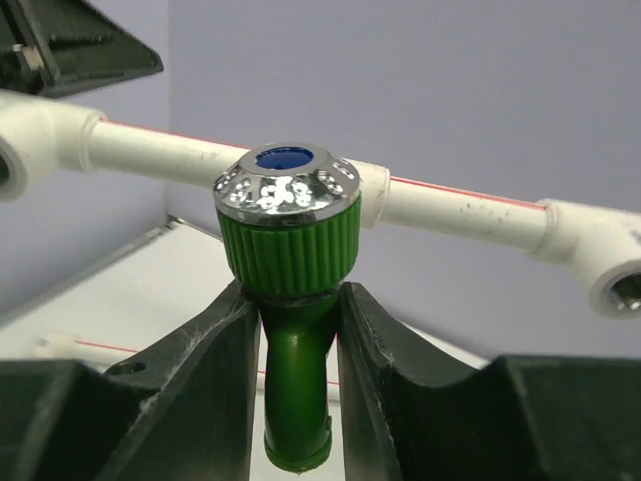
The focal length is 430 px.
The surface at (343, 103) sits 62.9 cm from the camera.
The z-distance from the camera to the ribbed knob at (288, 235) is 9.8 cm.
The extra depth of the surface at (170, 56) over the surface at (324, 377) is 59.8 cm.
Looking through the camera, the surface at (204, 228) is about 85.1 cm away.
From where the picture was taken, the surface at (579, 243) is about 21.5 cm away.
